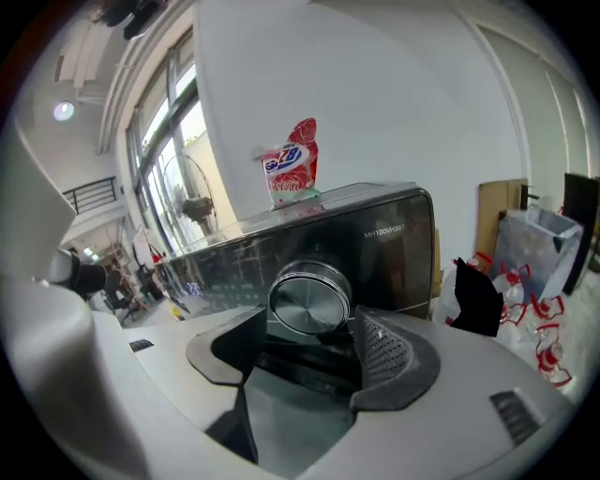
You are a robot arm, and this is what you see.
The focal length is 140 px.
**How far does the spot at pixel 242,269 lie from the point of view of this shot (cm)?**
roughly 12.4 cm

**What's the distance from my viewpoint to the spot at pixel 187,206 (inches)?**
roughly 32.3 in

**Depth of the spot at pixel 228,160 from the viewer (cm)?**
roughly 89.8 cm

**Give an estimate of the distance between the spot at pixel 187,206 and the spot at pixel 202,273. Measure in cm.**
roughly 101.2 cm

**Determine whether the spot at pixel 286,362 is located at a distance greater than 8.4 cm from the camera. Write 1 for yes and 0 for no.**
1

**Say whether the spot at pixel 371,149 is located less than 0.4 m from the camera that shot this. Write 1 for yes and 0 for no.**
0

